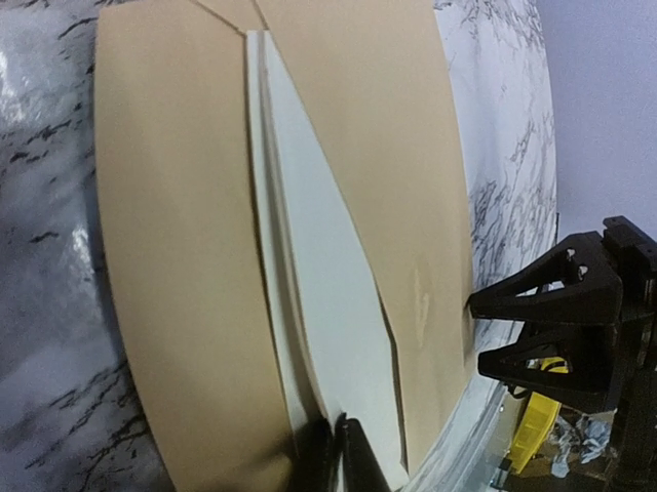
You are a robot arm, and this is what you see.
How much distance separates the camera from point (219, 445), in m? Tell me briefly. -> The estimated depth of point (219, 445) from the camera is 0.070 meters.
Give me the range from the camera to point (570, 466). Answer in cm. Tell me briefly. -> Seen from the camera, point (570, 466) lies at a depth of 259.6 centimeters.
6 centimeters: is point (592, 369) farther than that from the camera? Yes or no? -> yes
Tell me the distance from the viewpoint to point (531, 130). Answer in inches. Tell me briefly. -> Seen from the camera, point (531, 130) lies at a depth of 10.4 inches.
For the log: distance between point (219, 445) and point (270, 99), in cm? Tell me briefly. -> Point (219, 445) and point (270, 99) are 8.0 centimeters apart.
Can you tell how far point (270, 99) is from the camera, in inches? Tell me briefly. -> From the viewpoint of this photo, point (270, 99) is 2.7 inches away.
